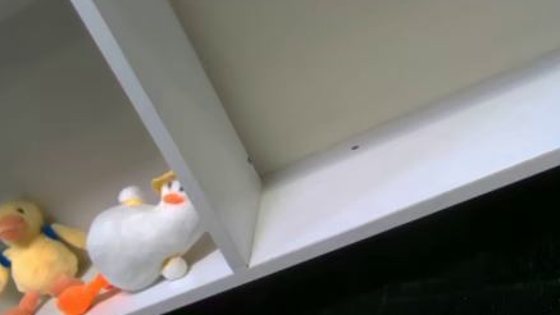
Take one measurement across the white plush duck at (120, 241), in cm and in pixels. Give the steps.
Real span ≈ 7.6 cm
Edge pixels: (108, 208), (139, 290)
Span in pixels = √((139 − 108)² + (290 − 208)²) = 88 px
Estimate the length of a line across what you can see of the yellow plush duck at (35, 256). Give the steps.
Real span ≈ 11.5 cm
Edge pixels: (33, 314), (38, 207)
Span in pixels = √((38 − 33)² + (314 − 207)²) = 107 px
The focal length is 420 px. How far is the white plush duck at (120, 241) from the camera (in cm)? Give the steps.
Depth = focal length × real span ÷ span in pixels = 420 × 7.6 ÷ 88 = 36.3 cm
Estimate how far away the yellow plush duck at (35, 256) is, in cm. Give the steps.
Depth = focal length × real span ÷ span in pixels = 420 × 11.5 ÷ 107 = 45.1 cm
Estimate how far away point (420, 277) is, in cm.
36.8
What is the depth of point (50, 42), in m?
0.40
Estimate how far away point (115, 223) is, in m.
0.35
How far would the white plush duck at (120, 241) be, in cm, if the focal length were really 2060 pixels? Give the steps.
Depth = focal length × real span ÷ span in pixels = 2060 × 7.6 ÷ 88 = 177.9 cm
